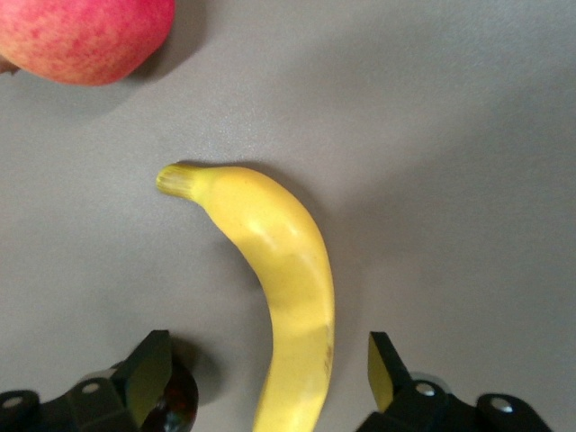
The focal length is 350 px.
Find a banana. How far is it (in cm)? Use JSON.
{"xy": [258, 215], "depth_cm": 16.4}
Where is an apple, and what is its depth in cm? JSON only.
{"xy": [83, 42], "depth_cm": 12.7}
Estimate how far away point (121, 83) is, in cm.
18.4
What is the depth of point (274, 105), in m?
0.180
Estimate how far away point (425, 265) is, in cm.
19.7
